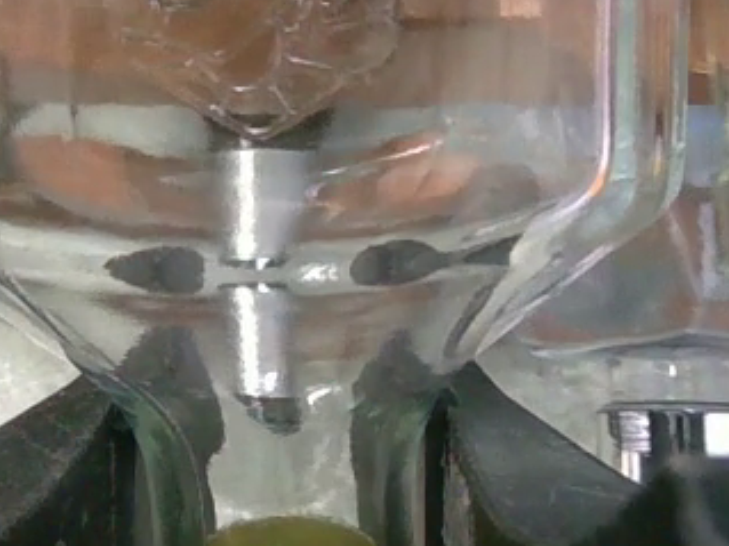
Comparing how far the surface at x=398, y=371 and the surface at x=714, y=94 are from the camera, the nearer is the surface at x=398, y=371.
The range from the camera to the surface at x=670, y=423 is 8 inches.
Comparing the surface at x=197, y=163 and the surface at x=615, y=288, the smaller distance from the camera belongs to the surface at x=197, y=163.
